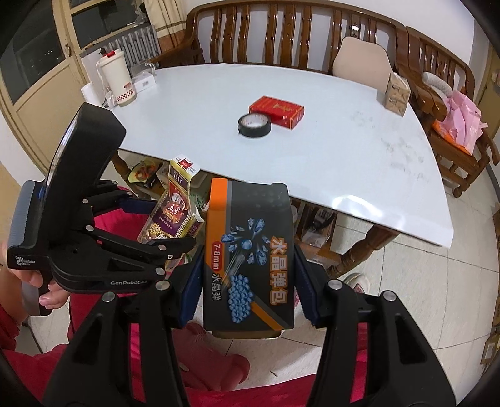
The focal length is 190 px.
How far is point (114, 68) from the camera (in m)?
0.342
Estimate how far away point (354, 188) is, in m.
0.232
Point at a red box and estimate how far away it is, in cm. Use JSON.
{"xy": [283, 113], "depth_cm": 29.6}
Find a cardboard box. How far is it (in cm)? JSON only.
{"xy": [249, 284], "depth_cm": 9.4}
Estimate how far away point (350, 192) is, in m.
0.229
